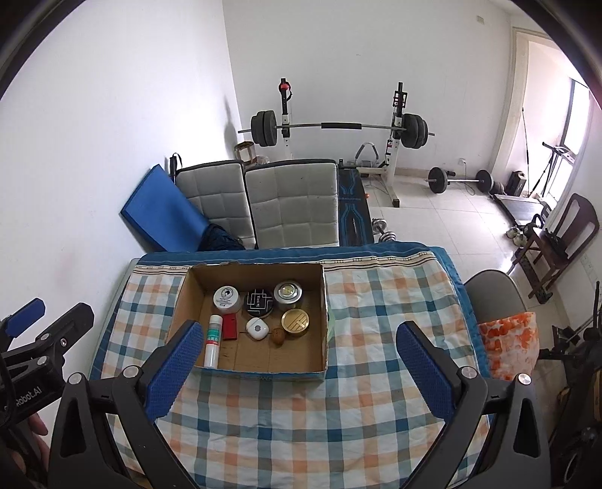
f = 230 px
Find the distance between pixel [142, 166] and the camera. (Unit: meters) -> 0.780 meters
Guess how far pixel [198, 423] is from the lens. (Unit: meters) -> 0.380 meters
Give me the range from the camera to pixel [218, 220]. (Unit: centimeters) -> 114.6 centimeters
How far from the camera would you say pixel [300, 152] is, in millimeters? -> 2150 millimeters
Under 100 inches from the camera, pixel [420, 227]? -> yes
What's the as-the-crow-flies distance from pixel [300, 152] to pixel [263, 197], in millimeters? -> 1440 millimeters
